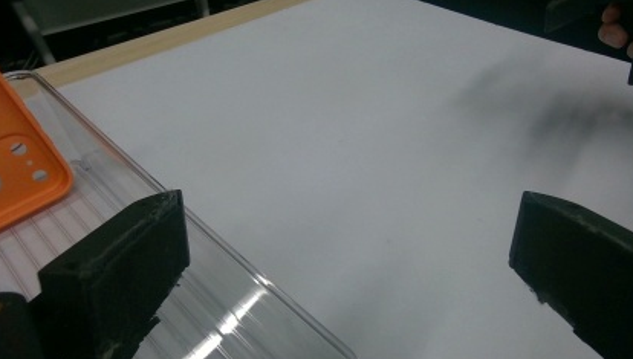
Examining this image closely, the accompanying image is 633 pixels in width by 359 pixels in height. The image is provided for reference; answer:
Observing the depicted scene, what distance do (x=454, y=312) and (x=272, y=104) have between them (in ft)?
0.760

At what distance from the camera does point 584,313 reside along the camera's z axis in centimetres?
6.8

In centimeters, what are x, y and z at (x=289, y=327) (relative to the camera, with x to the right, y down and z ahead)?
(-1.4, 8.0, 17.9)

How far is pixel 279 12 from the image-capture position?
0.471m

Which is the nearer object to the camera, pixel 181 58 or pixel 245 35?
pixel 181 58

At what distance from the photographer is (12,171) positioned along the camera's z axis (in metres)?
0.207

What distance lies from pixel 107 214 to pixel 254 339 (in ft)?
0.426

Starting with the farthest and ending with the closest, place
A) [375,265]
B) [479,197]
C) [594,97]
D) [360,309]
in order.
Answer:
[594,97] → [479,197] → [375,265] → [360,309]

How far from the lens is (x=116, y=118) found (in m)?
0.290

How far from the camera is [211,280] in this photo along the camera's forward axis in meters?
0.193

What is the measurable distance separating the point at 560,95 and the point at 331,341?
373mm

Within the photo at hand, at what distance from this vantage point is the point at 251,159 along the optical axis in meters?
0.265

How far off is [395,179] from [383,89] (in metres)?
0.132

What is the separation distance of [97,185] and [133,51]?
10.12 inches

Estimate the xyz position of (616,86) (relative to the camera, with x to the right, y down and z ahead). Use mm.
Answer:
(357, -111, 388)

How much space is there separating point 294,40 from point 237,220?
280 millimetres

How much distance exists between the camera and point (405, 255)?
8.45 inches

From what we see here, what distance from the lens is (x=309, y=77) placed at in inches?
14.09

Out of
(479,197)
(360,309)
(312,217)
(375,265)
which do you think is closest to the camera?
(360,309)

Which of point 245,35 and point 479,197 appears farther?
point 245,35

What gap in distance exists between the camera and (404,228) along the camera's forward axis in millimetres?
229

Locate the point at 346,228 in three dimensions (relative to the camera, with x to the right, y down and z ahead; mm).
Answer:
(20, 33, 226)
